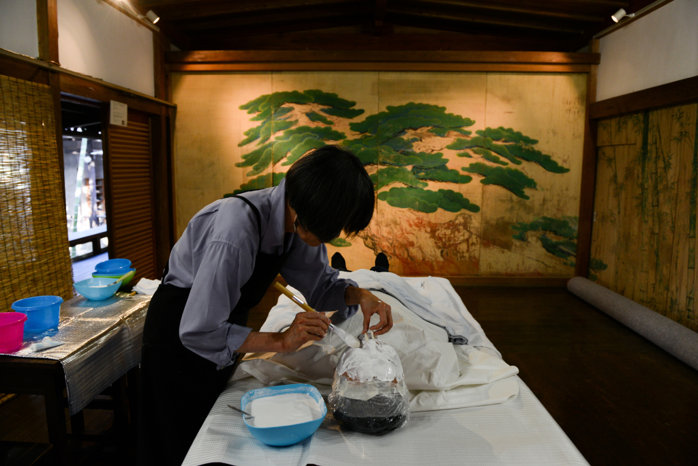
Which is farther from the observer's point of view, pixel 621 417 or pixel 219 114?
pixel 219 114

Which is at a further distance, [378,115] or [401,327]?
[378,115]

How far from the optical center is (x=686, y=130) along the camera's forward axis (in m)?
3.16

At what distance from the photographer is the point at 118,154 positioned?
11.5 ft

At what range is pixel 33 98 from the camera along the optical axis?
2426 mm

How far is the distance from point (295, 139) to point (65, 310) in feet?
9.81

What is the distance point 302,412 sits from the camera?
42.9 inches

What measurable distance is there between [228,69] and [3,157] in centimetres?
254

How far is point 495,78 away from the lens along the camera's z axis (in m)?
4.30

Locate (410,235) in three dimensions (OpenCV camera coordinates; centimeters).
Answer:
(67, 3, 453)

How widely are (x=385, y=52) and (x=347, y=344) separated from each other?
3.76 meters

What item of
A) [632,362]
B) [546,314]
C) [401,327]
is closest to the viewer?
[401,327]

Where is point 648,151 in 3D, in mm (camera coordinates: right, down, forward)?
(2563, -700, 3574)

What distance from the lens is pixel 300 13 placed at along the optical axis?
14.2ft

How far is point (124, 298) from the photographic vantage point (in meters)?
2.02

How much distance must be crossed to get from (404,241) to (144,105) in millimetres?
2881

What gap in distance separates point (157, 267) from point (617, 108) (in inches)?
186

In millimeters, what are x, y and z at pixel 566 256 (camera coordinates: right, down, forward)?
(2342, 250, 4508)

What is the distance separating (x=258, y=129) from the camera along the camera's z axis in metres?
4.41

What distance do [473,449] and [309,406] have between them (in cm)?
43

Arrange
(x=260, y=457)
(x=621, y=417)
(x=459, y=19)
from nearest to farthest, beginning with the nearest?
(x=260, y=457), (x=621, y=417), (x=459, y=19)

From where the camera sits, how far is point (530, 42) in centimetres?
465

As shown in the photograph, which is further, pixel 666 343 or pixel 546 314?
pixel 546 314
